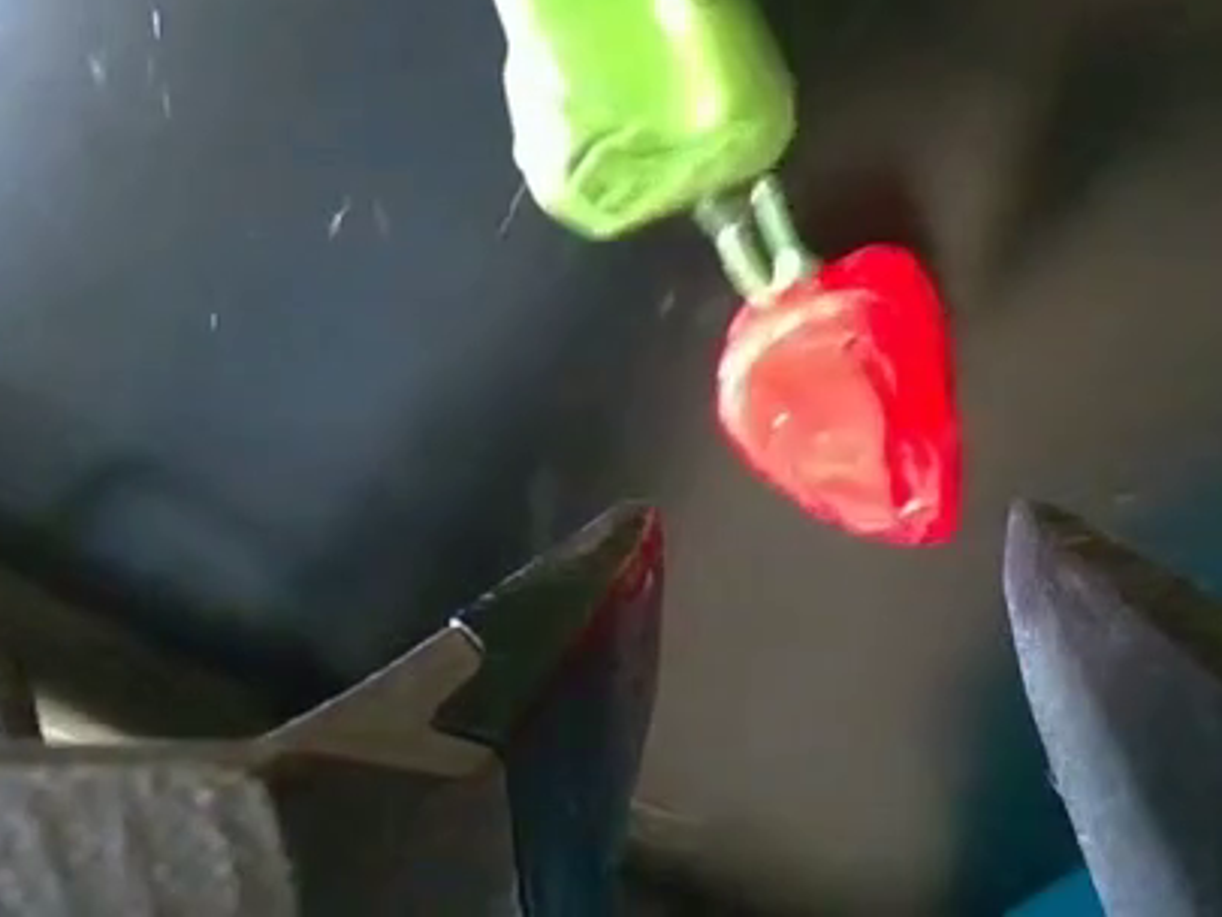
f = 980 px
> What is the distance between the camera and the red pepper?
10.9 cm
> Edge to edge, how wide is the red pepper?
2.8 cm
